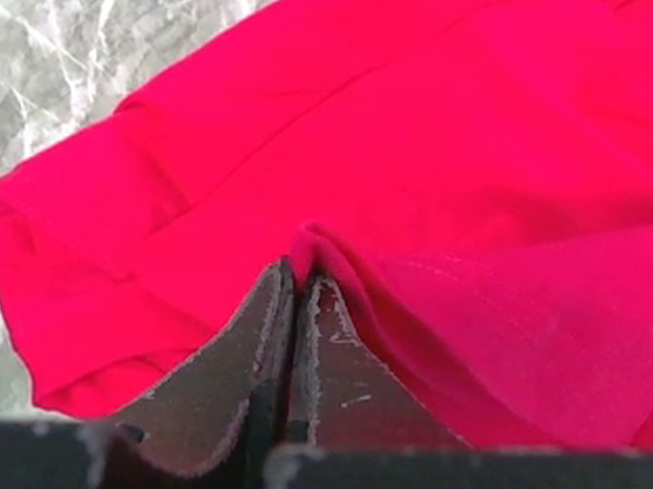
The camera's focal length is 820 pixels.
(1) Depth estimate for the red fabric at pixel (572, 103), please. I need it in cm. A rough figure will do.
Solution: About 30 cm
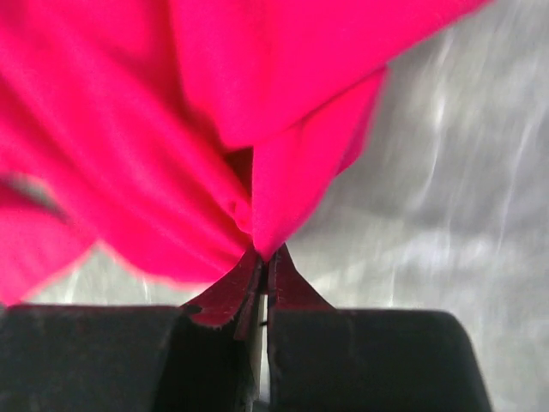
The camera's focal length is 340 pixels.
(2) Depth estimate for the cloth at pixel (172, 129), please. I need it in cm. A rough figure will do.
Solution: About 16 cm
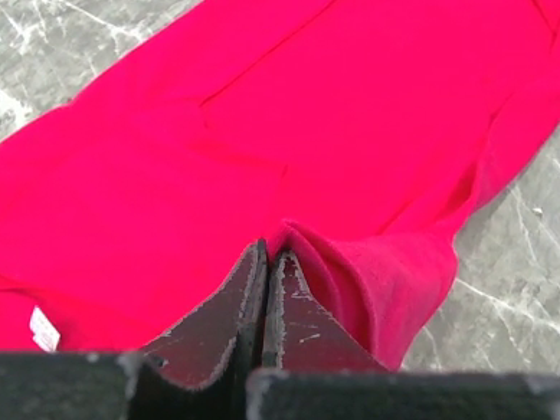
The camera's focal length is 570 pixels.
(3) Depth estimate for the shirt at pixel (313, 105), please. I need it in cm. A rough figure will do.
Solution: About 47 cm
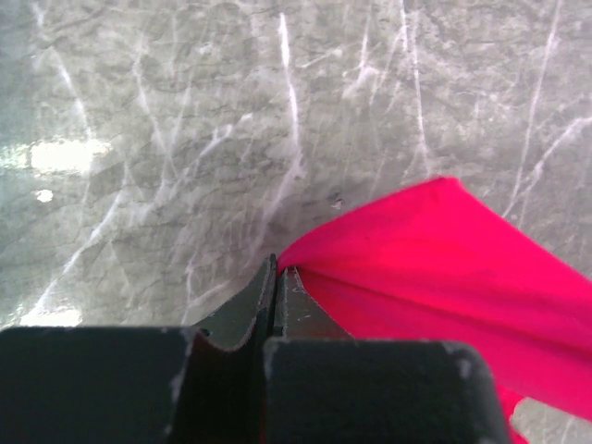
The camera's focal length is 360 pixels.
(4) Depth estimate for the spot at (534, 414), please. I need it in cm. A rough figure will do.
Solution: About 41 cm
